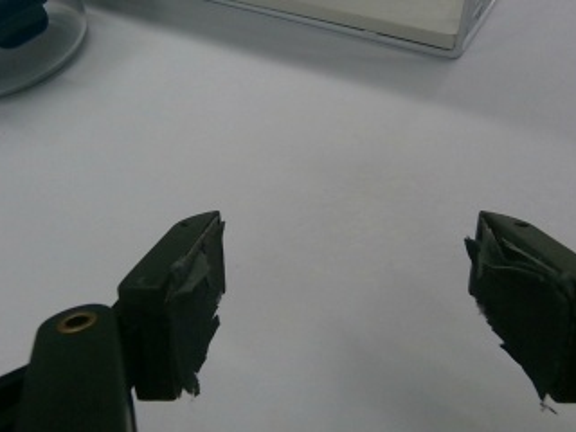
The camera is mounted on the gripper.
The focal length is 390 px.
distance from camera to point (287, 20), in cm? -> 29.0 centimeters
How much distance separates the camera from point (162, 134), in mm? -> 241 millimeters
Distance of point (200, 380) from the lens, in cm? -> 15.8 centimeters
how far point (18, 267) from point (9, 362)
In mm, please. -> 48 millimeters
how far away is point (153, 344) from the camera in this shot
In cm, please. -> 7.1 centimeters
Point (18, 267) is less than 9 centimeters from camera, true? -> no
